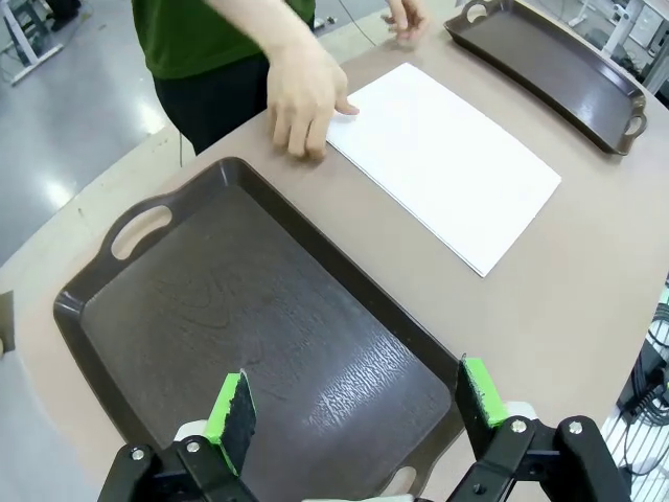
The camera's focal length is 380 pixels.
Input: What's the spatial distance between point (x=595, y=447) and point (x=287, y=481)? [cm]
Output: The distance is about 30.1 centimeters.
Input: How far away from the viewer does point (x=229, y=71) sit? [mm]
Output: I'd say 604 millimeters.
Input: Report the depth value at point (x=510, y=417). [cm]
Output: 9.3 centimeters.
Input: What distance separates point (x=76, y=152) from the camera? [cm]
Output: Around 153.1 centimeters.
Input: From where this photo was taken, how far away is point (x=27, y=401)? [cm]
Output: It's roughly 103.1 centimeters from the lens.
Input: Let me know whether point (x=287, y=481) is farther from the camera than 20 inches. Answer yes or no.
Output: no
